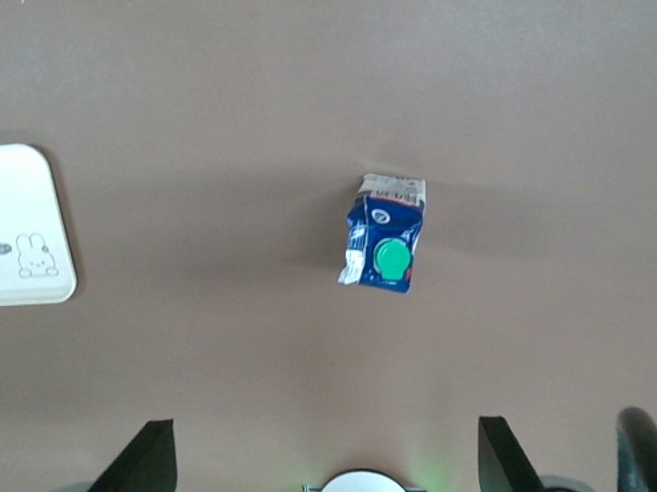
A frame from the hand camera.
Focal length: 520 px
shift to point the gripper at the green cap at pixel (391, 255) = 0.040 m to the right, 0.011 m up
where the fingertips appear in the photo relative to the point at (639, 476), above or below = above
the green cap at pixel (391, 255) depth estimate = 0.450 m
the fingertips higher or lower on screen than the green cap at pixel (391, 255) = lower
